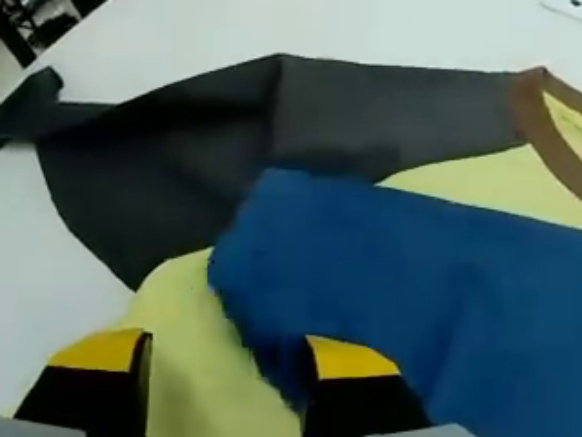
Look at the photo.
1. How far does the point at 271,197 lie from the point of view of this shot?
6.5 inches
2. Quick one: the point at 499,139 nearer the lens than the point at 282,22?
Yes
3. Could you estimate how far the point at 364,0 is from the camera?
9.7 inches
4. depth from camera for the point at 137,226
6.9 inches
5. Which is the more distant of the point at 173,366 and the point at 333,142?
The point at 333,142
